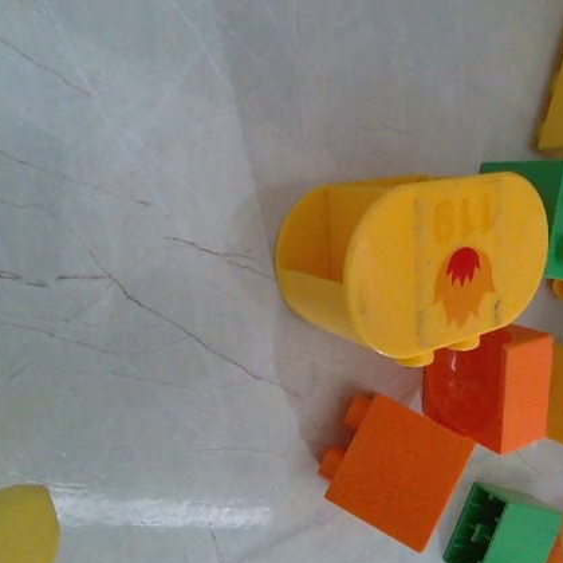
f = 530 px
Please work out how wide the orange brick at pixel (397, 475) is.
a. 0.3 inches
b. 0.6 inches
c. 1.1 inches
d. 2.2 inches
c.
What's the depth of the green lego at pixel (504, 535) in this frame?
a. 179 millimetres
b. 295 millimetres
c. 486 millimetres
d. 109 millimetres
a.
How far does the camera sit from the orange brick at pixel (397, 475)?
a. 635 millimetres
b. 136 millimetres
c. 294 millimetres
b.
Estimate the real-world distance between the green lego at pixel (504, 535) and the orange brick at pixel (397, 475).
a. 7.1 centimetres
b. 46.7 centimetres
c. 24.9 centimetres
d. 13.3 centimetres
a.
